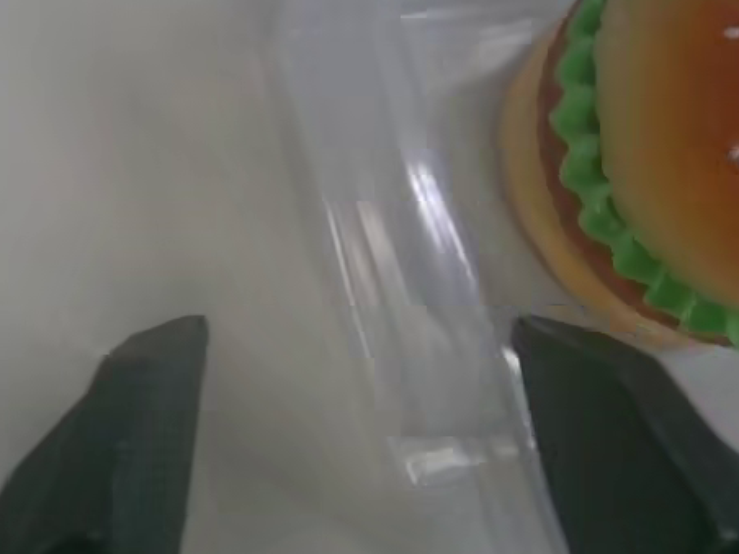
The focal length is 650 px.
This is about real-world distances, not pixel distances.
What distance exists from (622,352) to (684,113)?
56mm

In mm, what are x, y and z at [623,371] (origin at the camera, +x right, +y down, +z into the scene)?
(29, 11, 76)

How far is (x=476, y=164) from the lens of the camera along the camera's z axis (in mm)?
161

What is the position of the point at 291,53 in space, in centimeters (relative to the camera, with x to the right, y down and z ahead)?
(-1.8, -5.2, 15.0)

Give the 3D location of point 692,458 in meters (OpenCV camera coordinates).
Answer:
(0.031, 0.018, 0.065)

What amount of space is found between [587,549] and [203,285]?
89 mm

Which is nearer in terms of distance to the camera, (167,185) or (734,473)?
(734,473)

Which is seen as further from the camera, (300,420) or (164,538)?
(300,420)

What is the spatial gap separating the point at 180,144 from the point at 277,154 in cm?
2.1

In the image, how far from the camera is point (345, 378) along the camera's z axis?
0.456ft

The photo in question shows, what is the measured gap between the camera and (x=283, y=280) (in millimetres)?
139

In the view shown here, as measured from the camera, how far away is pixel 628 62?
12.5cm

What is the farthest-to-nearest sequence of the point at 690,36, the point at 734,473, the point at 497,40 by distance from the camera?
the point at 497,40 → the point at 690,36 → the point at 734,473

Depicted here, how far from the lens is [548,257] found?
154 millimetres

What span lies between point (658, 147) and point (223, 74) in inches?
3.59

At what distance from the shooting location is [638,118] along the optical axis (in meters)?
0.123

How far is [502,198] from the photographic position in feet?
0.531

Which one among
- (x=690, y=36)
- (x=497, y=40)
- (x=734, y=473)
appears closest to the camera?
(x=734, y=473)

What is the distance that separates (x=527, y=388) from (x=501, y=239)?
69 millimetres

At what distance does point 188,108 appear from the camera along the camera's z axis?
0.140 m

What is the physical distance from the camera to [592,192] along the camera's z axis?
13.3 centimetres

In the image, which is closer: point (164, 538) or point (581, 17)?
point (164, 538)

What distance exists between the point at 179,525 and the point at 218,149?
0.280 ft
